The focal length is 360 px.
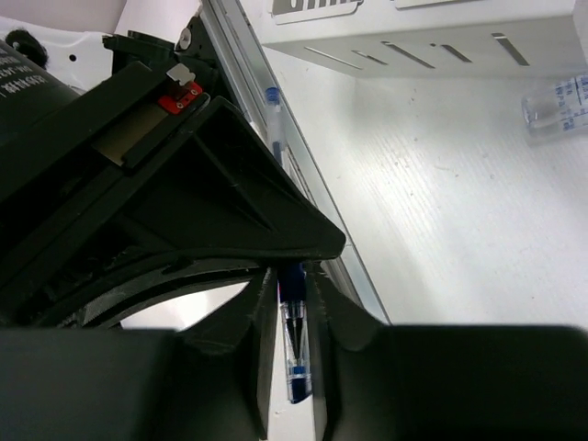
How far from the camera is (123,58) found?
38.9 cm

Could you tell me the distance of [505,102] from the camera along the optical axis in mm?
270

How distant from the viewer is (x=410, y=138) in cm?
32.3

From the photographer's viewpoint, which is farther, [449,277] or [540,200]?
[449,277]

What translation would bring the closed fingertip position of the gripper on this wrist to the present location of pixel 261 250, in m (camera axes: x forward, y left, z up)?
(-0.020, 0.010, 0.010)

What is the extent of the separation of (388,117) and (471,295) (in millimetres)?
173

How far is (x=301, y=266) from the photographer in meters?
0.141

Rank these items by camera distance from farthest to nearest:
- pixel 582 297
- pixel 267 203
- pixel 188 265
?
pixel 582 297
pixel 267 203
pixel 188 265

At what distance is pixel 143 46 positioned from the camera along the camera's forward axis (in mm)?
395

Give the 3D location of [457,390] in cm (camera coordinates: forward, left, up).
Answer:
(3.0, -1.4, -1.4)

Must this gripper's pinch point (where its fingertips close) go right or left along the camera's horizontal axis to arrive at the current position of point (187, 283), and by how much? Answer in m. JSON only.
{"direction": "left", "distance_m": 0.038}

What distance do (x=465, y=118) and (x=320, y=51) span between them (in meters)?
0.130

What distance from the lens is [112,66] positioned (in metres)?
0.391

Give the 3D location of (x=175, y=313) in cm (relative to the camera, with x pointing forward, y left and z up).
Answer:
(55.1, 17.5, -14.5)

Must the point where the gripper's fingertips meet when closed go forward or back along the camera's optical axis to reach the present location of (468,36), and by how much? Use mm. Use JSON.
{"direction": "forward", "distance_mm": 37}

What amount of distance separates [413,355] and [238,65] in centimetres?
49.2

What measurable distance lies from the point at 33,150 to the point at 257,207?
71 millimetres

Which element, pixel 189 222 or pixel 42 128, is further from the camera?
pixel 189 222

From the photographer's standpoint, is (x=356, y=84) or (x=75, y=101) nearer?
(x=75, y=101)

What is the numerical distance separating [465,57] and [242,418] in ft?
0.798

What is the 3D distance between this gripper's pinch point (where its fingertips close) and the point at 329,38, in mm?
154

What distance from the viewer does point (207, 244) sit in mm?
117

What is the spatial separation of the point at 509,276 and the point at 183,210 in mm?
264

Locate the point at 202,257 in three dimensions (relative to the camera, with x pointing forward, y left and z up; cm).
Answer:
(11.0, 2.7, -1.2)

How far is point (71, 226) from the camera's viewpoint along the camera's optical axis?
8.5 cm

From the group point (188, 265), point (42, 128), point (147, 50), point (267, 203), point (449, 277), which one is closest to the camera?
point (42, 128)

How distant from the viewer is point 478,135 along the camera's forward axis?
11.22 inches
